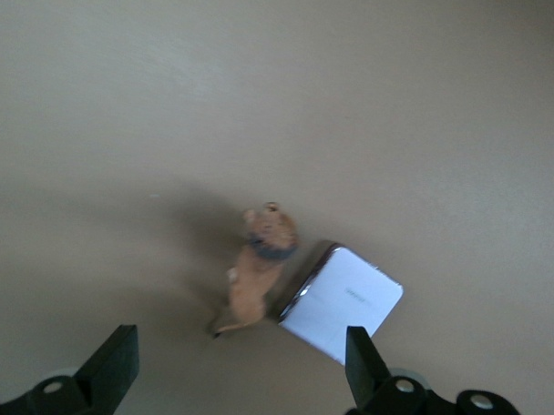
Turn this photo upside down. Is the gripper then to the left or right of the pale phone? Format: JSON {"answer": "right"}
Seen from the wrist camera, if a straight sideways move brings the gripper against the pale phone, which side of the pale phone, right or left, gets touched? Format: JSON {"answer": "left"}
